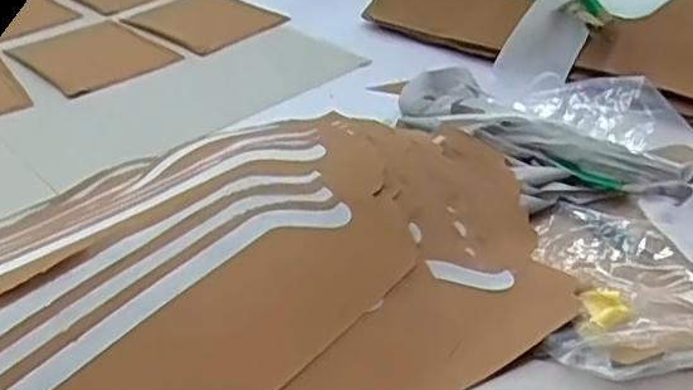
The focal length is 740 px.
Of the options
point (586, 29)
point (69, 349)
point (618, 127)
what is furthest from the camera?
point (586, 29)

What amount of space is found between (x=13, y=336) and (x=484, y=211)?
336 millimetres

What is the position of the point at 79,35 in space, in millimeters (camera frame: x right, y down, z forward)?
(-354, -211, 984)

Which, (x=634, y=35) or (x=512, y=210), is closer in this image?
(x=512, y=210)

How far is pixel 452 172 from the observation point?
1.946 ft

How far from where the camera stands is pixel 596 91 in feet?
2.241

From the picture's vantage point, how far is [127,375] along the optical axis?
1.342 feet

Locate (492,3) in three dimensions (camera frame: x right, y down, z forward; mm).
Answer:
(166, -218, 845)

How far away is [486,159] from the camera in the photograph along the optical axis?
2.006 ft

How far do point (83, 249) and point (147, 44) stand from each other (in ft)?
1.735

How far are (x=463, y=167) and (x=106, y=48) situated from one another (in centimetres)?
55.4

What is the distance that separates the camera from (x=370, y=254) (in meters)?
0.501

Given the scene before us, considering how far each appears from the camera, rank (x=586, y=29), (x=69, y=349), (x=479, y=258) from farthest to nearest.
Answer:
(x=586, y=29) > (x=479, y=258) > (x=69, y=349)

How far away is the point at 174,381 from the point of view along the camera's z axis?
0.414 meters

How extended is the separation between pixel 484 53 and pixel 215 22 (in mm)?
424

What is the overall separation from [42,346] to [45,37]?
2.309 feet

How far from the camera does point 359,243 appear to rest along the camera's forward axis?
1.656 feet

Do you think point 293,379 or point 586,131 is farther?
point 586,131

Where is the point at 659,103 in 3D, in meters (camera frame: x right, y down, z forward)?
(0.281, -0.082, 0.670)

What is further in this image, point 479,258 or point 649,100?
point 649,100

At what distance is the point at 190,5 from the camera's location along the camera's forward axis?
1.085m

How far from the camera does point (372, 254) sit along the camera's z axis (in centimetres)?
50.1

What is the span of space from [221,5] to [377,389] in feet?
2.504
